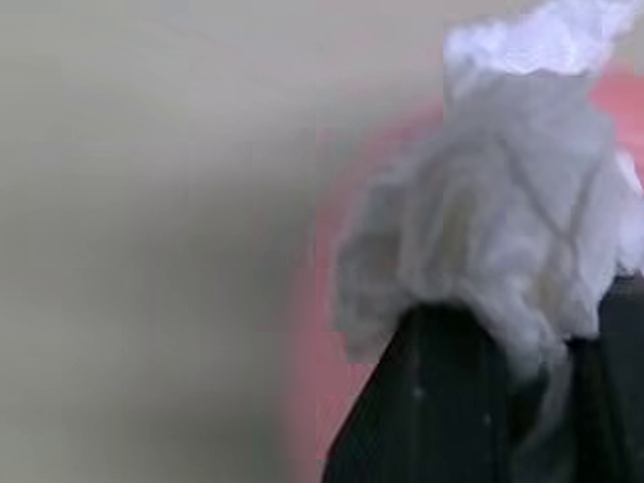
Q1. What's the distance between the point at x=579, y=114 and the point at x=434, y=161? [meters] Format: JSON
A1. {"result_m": 0.017}

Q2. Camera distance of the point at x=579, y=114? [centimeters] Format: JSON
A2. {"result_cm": 8.2}

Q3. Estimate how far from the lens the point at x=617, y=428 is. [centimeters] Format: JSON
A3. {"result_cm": 5.9}

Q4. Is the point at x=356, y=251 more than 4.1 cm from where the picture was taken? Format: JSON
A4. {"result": true}

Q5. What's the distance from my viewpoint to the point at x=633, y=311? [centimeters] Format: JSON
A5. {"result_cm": 7.0}

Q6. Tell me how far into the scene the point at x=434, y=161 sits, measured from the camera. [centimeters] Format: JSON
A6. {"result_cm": 8.2}

